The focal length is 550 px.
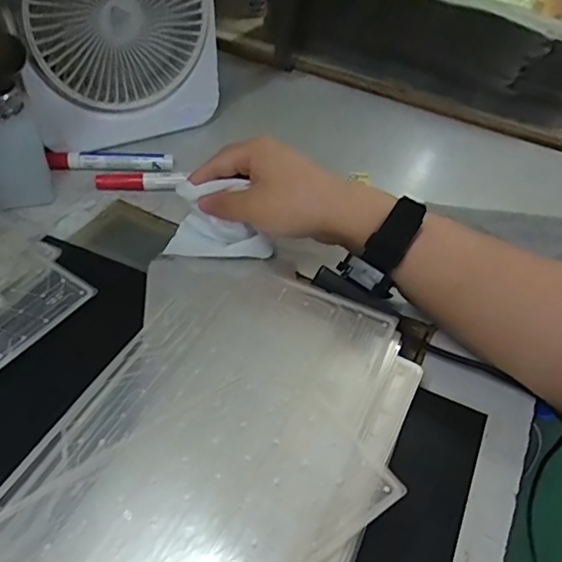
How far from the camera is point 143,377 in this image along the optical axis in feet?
1.082

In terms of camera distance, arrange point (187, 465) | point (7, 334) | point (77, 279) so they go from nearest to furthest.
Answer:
point (187, 465) → point (7, 334) → point (77, 279)

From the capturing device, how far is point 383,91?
723 mm

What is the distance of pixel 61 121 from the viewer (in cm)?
51.8

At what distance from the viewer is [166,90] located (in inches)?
21.76

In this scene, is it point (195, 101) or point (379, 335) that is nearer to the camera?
point (379, 335)

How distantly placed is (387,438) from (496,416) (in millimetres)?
99

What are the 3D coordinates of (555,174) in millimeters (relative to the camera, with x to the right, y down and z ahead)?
(333, -129, 665)

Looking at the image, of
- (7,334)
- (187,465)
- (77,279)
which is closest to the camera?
(187,465)

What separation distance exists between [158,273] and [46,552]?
0.726ft

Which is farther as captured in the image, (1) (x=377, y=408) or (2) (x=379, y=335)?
(2) (x=379, y=335)

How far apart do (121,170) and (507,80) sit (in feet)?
1.557

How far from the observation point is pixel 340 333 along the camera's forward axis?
14.49 inches

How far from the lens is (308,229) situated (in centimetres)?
41.5

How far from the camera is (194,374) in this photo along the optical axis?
333mm

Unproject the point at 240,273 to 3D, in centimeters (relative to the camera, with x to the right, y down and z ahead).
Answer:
(-3.2, -0.6, 42.9)

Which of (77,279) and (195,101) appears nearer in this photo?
(77,279)

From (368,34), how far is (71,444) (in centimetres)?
65.6

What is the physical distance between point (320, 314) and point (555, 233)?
0.913 feet

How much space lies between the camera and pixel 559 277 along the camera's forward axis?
35.0 cm

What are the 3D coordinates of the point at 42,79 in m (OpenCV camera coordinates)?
(-0.214, -0.181, 0.491)

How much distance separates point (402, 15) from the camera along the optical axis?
0.671 metres

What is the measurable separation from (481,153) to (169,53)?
0.401m
